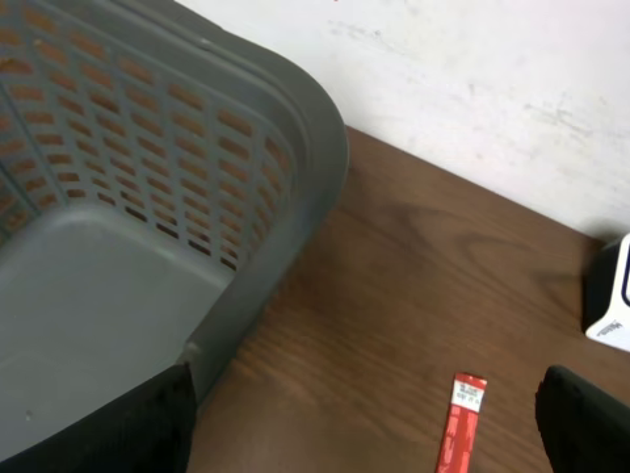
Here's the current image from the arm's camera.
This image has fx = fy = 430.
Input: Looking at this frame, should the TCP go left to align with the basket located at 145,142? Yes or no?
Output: yes
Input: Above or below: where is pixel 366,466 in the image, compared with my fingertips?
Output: below
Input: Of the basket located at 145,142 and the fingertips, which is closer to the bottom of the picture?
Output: the fingertips
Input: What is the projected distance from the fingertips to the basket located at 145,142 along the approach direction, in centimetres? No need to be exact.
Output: 25 cm
